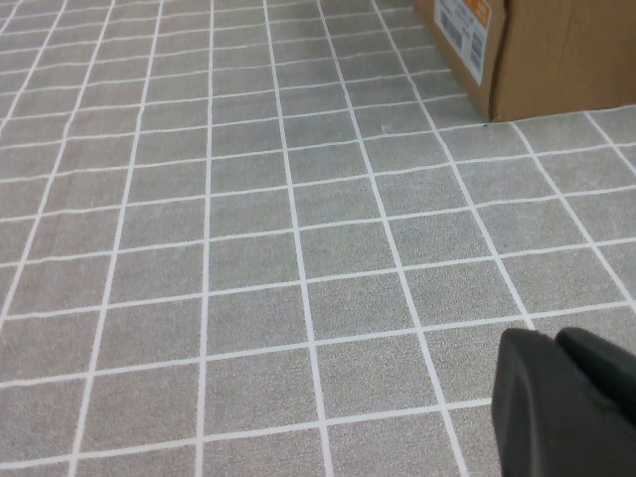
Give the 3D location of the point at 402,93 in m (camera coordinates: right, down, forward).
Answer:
(0.061, -0.110, 0.422)

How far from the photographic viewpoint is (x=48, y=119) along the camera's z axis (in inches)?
17.25

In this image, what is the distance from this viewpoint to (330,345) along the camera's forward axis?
0.265 m

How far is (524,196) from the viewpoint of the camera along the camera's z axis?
1.086ft

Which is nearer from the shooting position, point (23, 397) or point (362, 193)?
point (23, 397)

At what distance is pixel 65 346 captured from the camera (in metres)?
0.279

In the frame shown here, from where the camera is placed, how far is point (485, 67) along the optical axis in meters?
0.364

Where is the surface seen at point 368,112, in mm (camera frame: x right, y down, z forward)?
(36, -94, 408)

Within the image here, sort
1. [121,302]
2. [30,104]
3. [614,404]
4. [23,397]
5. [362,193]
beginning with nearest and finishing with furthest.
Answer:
[614,404]
[23,397]
[121,302]
[362,193]
[30,104]

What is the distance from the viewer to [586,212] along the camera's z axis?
31.8 cm

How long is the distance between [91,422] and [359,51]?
0.348 metres

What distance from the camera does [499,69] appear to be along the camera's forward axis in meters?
0.355

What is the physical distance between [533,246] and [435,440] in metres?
0.121

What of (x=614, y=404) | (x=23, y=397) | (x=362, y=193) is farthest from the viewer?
(x=362, y=193)

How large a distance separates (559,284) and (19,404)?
0.805ft

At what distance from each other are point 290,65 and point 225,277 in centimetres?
23.2

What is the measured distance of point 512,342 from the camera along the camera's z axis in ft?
0.345

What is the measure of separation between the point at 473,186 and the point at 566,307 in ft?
0.312

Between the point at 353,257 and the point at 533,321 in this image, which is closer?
the point at 533,321

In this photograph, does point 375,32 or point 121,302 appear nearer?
point 121,302

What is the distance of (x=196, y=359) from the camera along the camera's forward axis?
10.50 inches

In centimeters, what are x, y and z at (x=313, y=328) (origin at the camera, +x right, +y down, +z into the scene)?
(-0.1, 3.5, 27.3)

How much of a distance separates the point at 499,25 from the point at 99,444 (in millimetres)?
291
